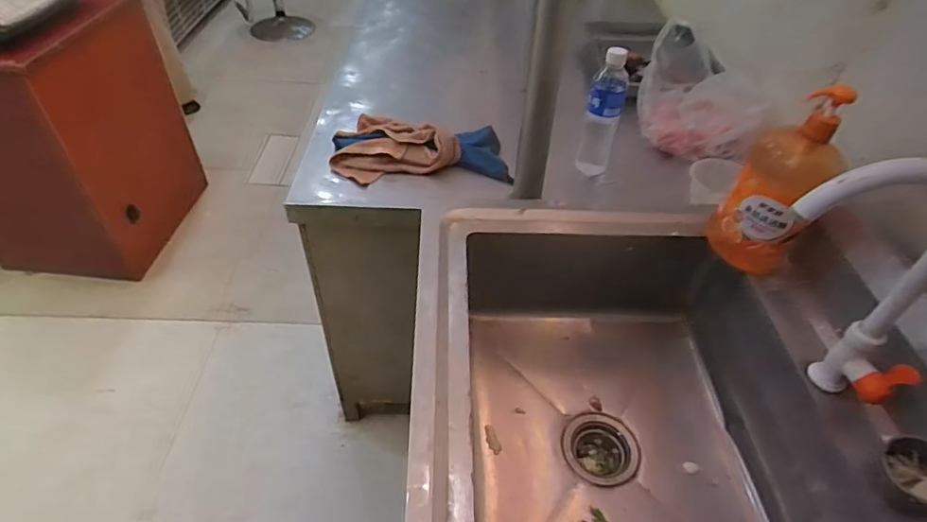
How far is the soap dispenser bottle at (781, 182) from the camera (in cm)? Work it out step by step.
Endpoints: (849, 86), (727, 262)
True span ~ 29.2 cm
Apparent span = sqrt((849 - 727)**2 + (262 - 86)**2) = 214 px
Focal length ~ 540 px
Depth = focal length * true span / apparent span = 540 * 29.2 / 214 = 73.7 cm
